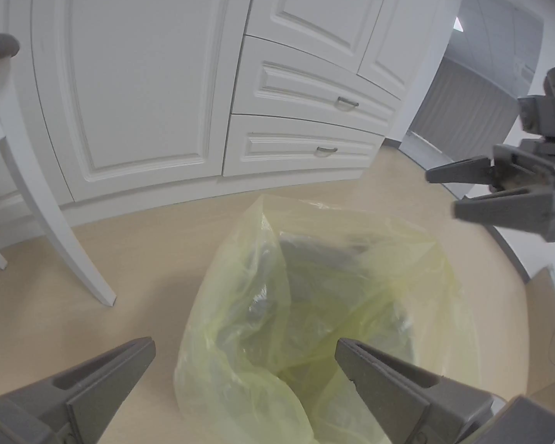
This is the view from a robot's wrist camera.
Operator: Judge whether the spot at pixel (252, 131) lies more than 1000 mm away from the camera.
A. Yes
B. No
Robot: B.
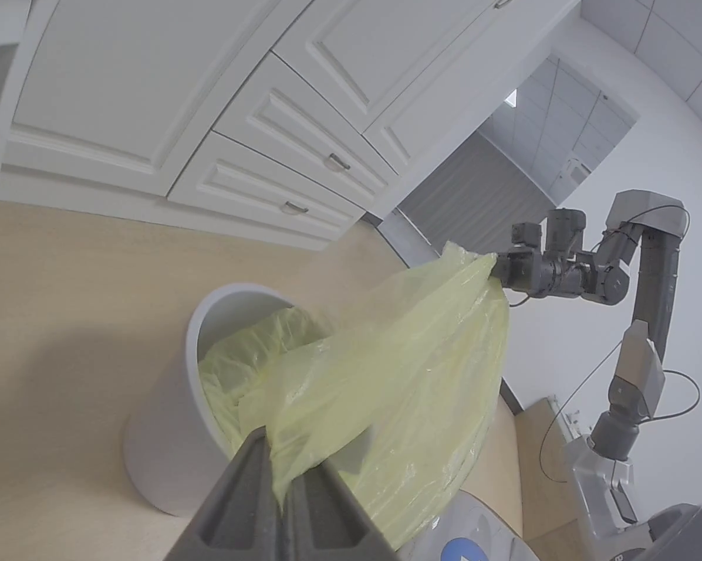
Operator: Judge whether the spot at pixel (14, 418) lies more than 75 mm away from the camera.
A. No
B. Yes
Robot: B.
